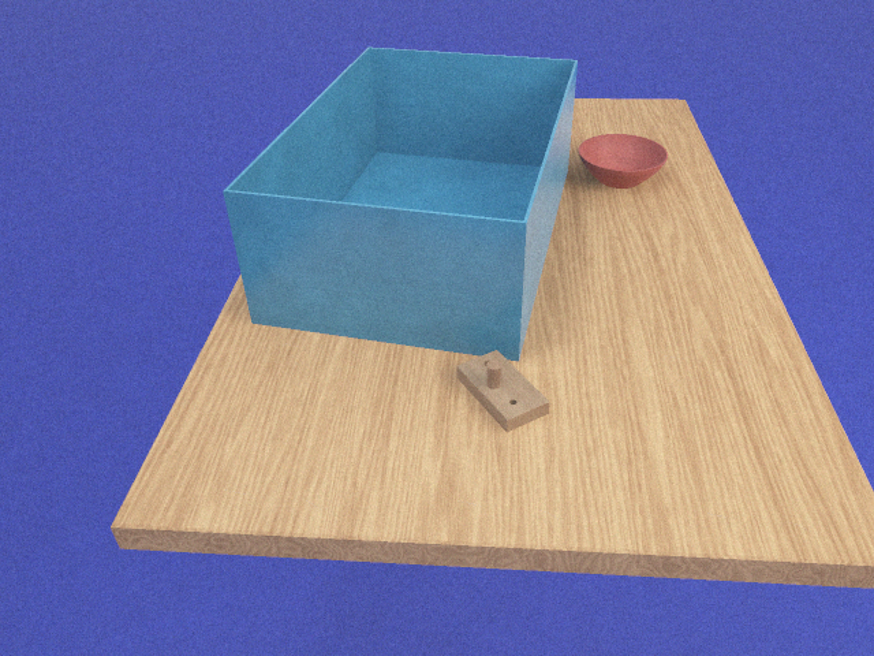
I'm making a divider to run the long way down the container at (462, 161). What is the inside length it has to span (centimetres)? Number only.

39.8

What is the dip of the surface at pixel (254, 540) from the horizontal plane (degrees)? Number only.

88

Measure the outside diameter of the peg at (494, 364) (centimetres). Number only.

1.3

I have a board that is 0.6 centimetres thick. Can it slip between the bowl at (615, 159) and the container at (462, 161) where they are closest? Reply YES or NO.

YES.

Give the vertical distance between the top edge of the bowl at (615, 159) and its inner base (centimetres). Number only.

3.5

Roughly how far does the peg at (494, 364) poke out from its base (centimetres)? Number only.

2.2

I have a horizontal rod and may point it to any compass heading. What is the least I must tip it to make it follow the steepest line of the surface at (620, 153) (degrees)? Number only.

49

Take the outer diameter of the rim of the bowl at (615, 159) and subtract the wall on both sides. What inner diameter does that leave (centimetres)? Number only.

10.9

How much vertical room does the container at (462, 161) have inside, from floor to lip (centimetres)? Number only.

14.3

